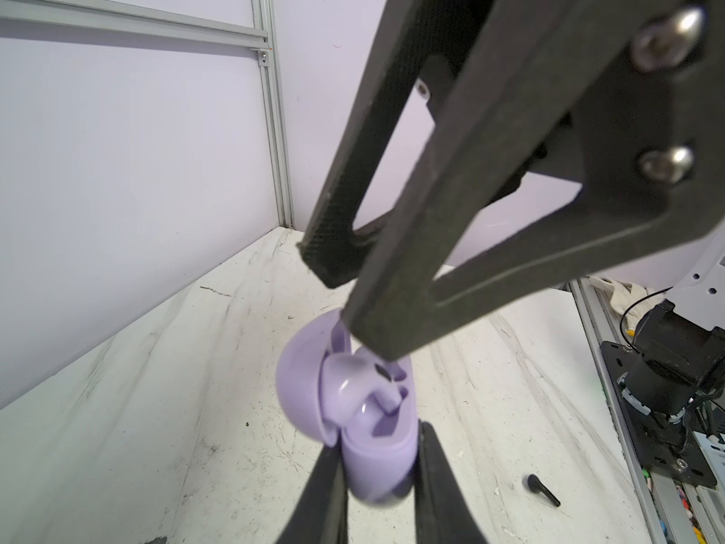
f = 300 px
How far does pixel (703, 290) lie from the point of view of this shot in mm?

The camera is 292mm from pixel (703, 290).

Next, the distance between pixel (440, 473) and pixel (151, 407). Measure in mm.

Close to 438mm.

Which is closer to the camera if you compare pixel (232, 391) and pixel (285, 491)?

Pixel (285, 491) is nearer the lens.

